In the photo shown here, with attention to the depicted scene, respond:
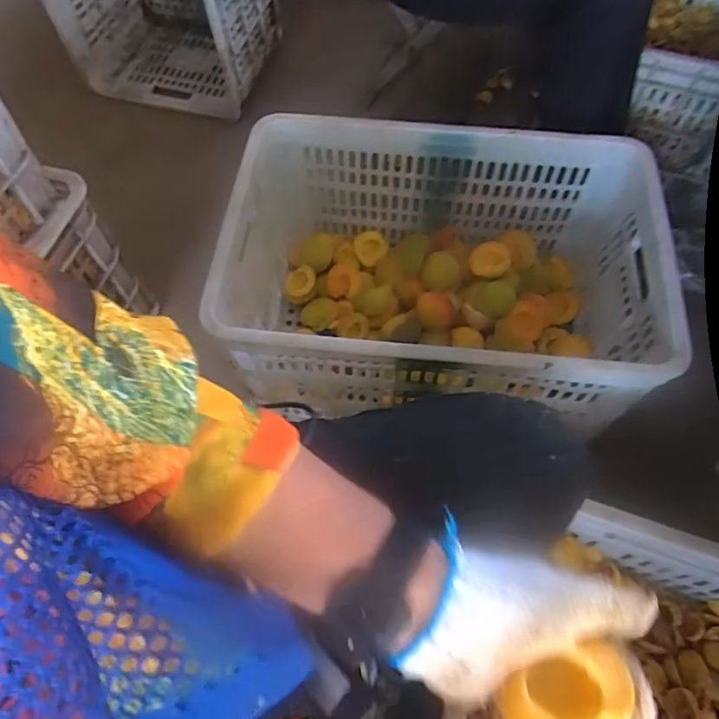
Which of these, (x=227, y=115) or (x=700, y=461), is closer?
(x=700, y=461)

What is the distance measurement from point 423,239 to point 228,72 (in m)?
0.520

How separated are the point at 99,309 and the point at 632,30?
2.532 feet

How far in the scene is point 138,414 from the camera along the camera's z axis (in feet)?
0.793

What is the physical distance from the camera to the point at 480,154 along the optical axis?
0.721m

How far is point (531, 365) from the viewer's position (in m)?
0.547

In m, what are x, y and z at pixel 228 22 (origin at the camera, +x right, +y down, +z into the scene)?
(-0.243, -0.626, 0.982)

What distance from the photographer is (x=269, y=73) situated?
44.40 inches

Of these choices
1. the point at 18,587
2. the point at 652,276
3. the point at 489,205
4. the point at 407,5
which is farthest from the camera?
the point at 407,5

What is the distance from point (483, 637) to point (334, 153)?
678mm

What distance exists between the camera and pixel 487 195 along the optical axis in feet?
2.563

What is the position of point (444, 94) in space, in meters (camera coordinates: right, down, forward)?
(0.187, -0.579, 1.159)

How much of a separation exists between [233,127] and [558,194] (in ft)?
2.300

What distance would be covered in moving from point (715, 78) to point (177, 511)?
36.83 inches

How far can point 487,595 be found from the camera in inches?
9.54

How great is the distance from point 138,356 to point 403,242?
699 mm

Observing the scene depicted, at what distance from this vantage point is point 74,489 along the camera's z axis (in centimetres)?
20.8

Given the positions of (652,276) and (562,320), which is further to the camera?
(562,320)

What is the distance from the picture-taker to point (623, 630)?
264mm

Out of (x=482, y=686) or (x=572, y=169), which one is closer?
(x=482, y=686)

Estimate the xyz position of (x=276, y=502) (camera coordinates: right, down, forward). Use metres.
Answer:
(-0.040, 0.069, 0.256)

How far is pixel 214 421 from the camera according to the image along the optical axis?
0.263 meters

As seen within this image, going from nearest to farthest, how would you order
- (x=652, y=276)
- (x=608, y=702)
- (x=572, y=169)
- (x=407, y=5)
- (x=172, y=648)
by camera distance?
1. (x=172, y=648)
2. (x=608, y=702)
3. (x=652, y=276)
4. (x=572, y=169)
5. (x=407, y=5)
